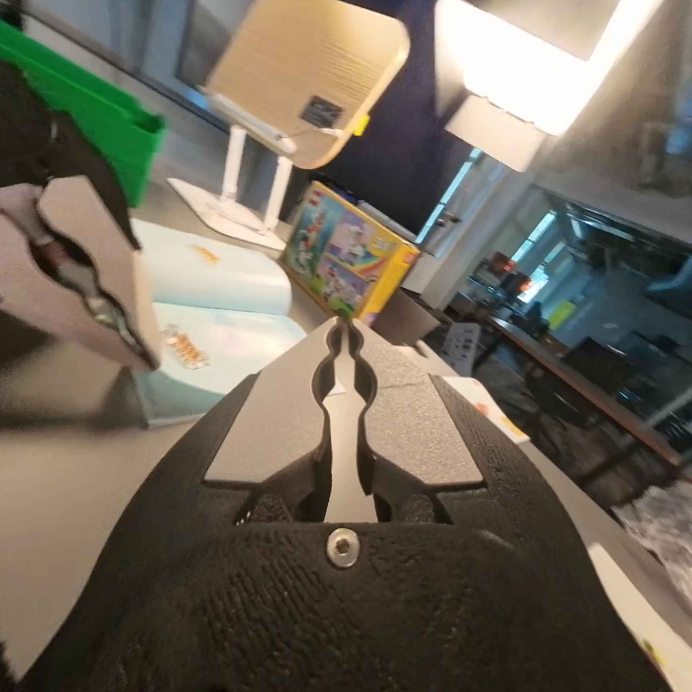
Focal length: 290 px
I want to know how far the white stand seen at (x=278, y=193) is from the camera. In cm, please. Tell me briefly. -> Approximately 52.3 cm.
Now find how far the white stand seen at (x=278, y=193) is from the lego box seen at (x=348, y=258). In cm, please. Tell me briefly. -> 23.0 cm or so.
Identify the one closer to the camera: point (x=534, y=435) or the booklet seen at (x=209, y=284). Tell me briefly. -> Should be the booklet seen at (x=209, y=284).
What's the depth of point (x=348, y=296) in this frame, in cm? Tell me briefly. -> Roughly 40.8 cm from the viewpoint.
